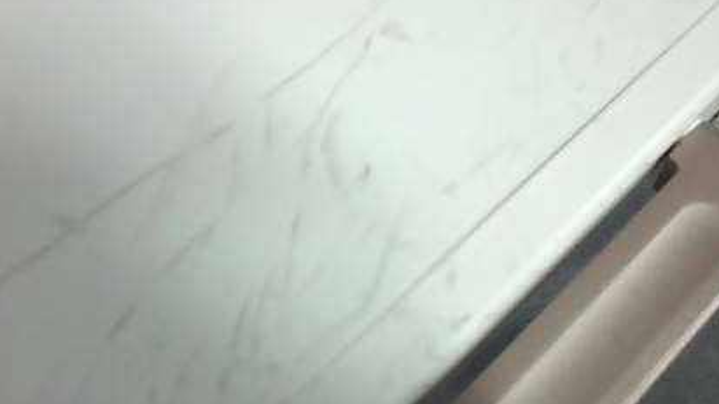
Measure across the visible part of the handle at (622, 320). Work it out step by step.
Actual size ≈ 2.3 cm
Edges: (574, 278), (670, 363)
Apparent size = √((670 - 574)² + (363 - 278)²) = 128 px
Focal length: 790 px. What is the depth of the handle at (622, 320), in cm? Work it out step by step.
Distance = focal length × actual size / apparent size = 790 × 2.3 / 128 = 14.2 cm
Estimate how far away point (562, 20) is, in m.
0.151
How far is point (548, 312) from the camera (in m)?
0.143
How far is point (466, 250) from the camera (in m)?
0.131
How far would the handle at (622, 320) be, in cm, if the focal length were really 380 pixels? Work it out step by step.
Distance = focal length × actual size / apparent size = 380 × 2.3 / 128 = 6.8 cm
